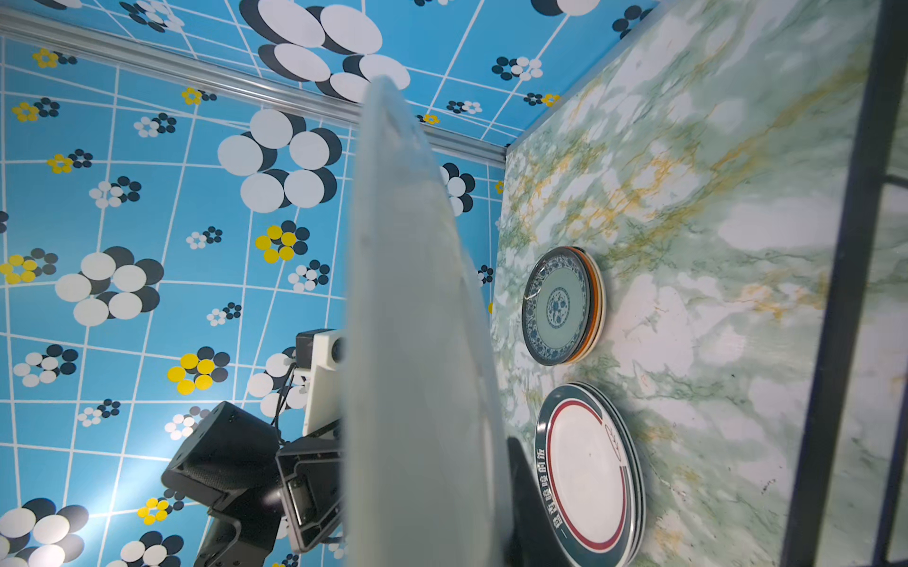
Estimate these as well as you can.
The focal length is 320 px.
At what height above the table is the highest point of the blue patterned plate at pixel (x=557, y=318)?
It reaches 3.1 cm.
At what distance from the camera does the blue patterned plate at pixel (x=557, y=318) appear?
41.9 cm from the camera.
